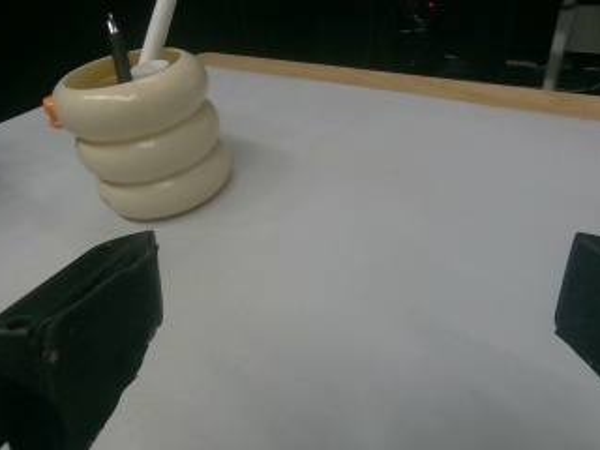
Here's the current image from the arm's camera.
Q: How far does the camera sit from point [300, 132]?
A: About 38.3 cm
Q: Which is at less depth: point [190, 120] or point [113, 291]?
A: Point [113, 291]
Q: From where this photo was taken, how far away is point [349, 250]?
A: About 25.3 cm
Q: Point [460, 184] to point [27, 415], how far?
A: About 28.0 cm
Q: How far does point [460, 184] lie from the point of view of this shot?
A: About 28.6 cm
